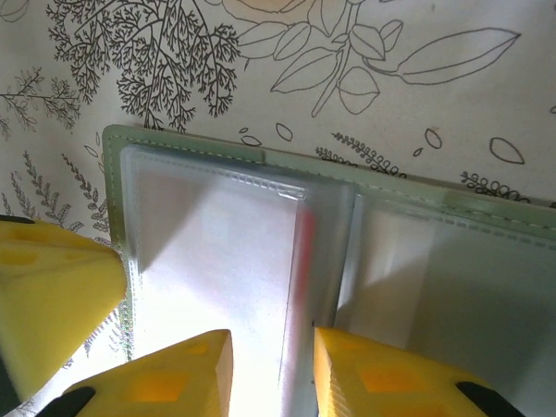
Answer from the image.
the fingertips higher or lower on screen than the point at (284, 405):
higher
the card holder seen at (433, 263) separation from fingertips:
4.5 cm
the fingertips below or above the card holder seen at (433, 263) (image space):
below
